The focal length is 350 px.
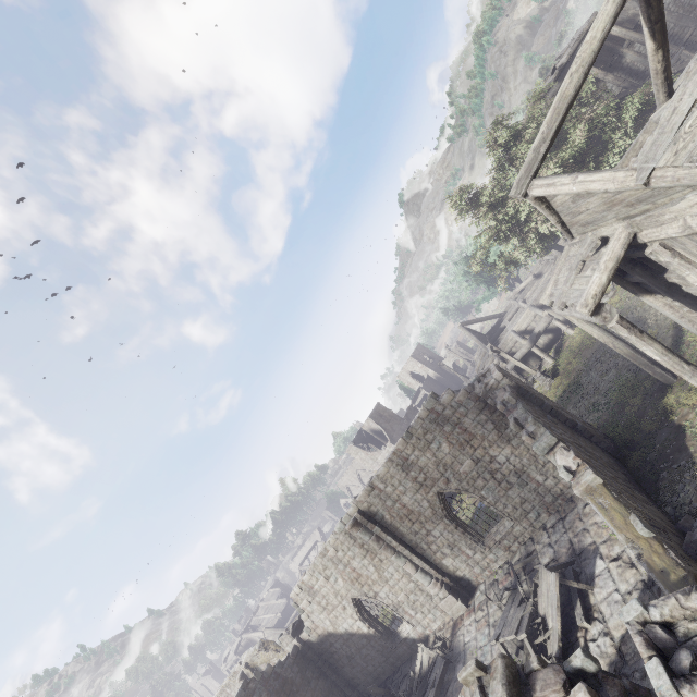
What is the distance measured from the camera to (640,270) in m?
10.5

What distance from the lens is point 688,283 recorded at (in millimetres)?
9812

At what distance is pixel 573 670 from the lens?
637 centimetres

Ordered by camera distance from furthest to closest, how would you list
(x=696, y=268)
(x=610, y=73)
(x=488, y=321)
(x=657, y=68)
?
1. (x=488, y=321)
2. (x=610, y=73)
3. (x=657, y=68)
4. (x=696, y=268)

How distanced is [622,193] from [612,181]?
2.00 ft

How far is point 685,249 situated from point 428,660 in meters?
19.2

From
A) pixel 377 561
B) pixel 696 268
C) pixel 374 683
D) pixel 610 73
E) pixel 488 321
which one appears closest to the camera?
pixel 696 268

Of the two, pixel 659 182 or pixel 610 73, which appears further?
pixel 610 73

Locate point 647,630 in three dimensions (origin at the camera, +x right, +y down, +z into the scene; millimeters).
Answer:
(5180, 4878, 6039)

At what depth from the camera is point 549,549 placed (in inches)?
542

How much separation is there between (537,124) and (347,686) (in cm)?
3337

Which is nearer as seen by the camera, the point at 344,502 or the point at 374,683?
the point at 374,683

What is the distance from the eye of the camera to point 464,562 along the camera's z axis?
1658 cm

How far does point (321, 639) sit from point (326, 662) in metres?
1.44

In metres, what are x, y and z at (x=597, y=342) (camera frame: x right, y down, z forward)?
(14.46, -0.35, 20.25)

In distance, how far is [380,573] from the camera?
59.4ft

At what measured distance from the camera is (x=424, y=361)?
65.2m

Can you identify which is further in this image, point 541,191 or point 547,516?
point 547,516

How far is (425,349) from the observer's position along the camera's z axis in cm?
6856

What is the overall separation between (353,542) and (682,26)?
37145 mm

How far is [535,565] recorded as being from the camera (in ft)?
45.7

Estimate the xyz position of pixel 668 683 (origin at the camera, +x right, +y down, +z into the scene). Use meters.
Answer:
(4.78, 5.01, 5.21)

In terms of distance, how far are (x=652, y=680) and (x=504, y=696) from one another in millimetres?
2381
